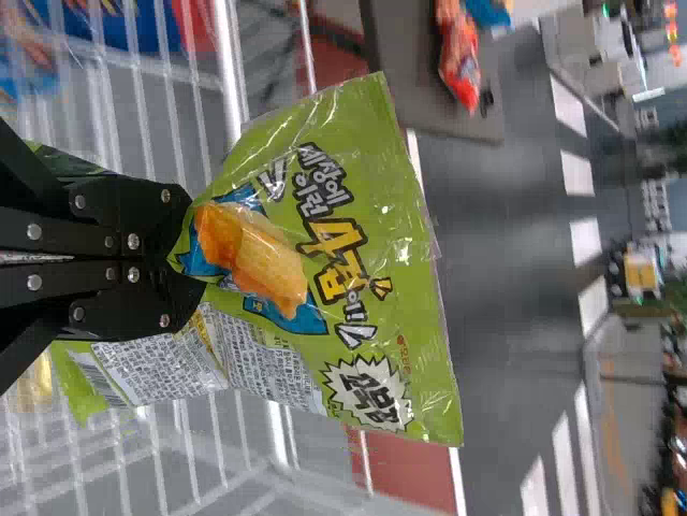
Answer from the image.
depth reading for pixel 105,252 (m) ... 0.13
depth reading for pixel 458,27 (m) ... 1.08
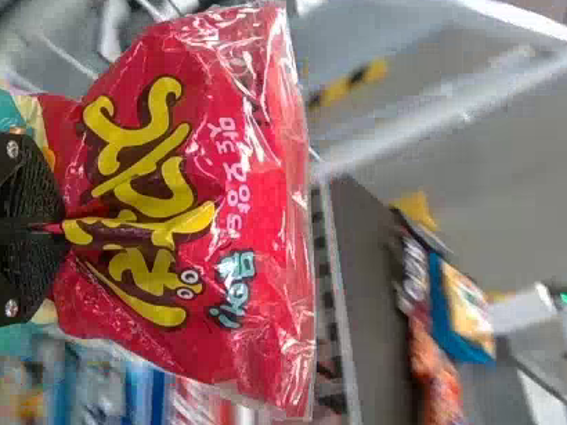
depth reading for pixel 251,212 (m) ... 0.18
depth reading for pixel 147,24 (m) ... 2.22
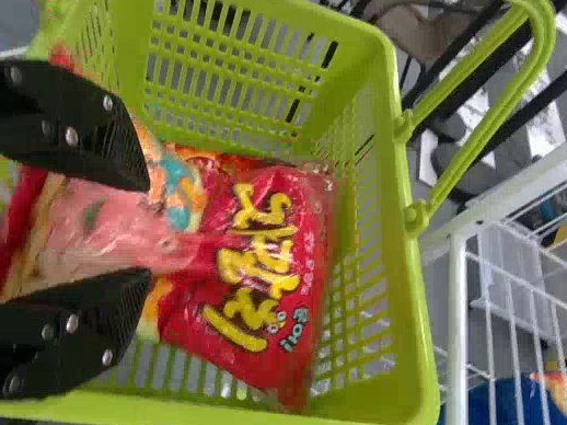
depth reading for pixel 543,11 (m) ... 0.19
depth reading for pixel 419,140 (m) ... 2.15
